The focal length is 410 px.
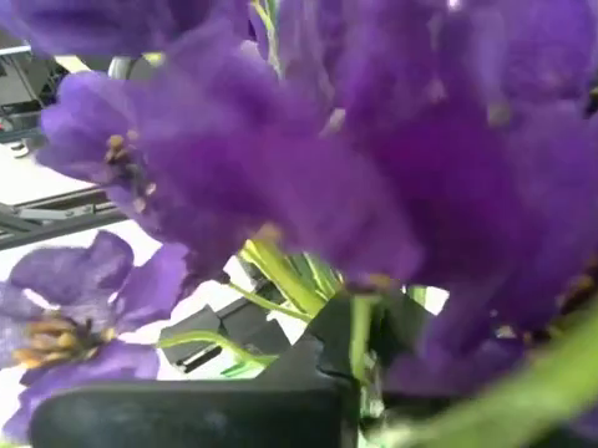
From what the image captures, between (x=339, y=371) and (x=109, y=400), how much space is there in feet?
0.11

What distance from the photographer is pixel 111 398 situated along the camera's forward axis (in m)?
0.04

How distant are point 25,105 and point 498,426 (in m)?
2.78

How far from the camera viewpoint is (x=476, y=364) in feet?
0.20

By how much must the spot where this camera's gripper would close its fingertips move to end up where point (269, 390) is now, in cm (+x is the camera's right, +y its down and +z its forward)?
(-2.2, -0.5, -7.3)

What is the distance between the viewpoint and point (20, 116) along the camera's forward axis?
2.31 meters

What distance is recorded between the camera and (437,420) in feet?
0.19

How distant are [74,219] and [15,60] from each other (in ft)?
7.18

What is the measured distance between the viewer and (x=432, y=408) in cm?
6.1

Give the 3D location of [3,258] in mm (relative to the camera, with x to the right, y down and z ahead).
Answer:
(-338, 39, 488)

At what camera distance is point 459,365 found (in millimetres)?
60

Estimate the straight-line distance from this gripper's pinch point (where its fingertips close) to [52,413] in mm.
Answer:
82

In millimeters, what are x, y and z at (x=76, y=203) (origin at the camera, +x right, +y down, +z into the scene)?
(-278, -26, 530)

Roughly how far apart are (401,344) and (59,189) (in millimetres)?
606

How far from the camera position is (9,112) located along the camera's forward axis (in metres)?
2.29

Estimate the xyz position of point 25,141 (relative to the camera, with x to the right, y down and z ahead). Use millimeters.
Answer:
(-1516, -461, 2366)

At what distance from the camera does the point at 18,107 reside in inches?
90.21

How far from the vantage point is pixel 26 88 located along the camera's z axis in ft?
7.39
